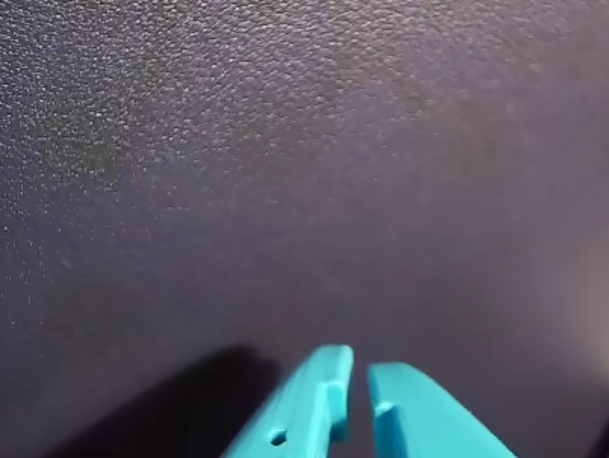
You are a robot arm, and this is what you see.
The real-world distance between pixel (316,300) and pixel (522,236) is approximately 3 inches.
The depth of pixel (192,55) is 4 inches.
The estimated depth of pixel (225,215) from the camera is 5 inches.
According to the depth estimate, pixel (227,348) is 6 inches from the camera.
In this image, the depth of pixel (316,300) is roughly 6 inches.
